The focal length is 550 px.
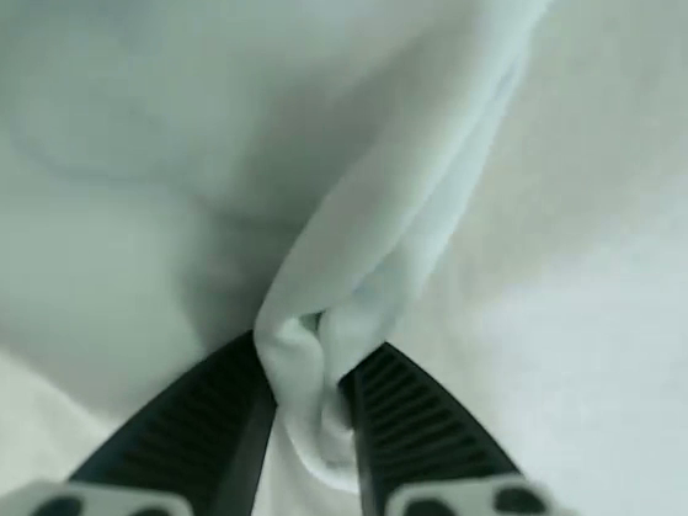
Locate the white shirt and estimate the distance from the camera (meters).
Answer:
(179, 120), 0.106 meters

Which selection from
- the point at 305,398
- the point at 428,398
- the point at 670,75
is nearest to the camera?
the point at 670,75

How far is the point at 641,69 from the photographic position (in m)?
0.082

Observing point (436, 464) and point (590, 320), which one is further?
point (590, 320)

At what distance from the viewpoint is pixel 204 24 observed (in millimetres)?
94

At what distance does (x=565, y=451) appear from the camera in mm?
130

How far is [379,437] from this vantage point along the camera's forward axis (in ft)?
0.305

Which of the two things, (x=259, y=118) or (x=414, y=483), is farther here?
(x=259, y=118)

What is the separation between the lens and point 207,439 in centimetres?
9.2

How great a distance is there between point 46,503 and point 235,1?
0.079 metres

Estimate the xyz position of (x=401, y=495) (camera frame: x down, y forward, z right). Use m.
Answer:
(0.033, 0.077, 0.008)

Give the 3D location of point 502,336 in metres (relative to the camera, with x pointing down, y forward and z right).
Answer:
(0.016, 0.116, 0.033)

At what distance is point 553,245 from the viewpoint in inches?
4.01

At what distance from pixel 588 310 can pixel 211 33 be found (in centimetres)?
8.6

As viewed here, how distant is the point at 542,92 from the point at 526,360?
5.7 centimetres

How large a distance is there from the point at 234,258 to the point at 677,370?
9.3 cm

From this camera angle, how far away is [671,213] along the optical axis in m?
0.093

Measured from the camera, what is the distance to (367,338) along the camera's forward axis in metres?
0.119
